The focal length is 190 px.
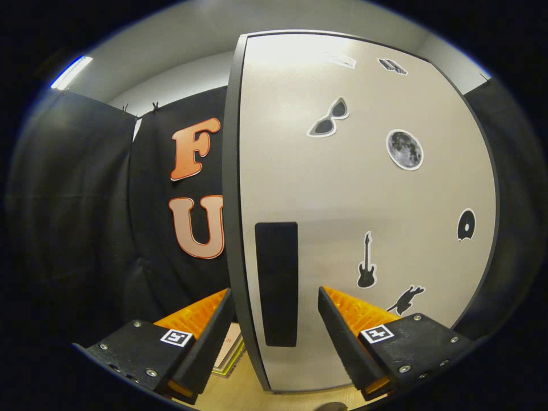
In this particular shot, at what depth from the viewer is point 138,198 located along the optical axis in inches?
33.44

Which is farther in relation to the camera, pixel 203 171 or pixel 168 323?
pixel 203 171

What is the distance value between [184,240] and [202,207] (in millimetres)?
223

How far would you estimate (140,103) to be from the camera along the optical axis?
3.010 feet

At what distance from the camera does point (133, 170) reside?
2.810ft

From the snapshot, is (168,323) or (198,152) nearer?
(168,323)

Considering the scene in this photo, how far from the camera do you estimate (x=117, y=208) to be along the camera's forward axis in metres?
0.760

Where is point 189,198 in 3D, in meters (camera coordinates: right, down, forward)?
(-0.390, -0.038, 0.808)

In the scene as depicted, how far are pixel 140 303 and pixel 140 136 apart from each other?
3.737 ft

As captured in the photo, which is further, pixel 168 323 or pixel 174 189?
pixel 174 189

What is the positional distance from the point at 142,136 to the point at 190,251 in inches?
33.43

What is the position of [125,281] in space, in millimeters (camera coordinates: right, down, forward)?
(-797, 453, 684)

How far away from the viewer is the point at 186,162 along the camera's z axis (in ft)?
2.663

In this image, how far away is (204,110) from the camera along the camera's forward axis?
799 mm

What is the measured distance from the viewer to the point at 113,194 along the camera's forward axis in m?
0.752

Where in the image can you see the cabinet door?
(360, 217)

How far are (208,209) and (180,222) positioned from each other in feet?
0.621

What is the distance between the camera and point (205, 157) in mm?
788
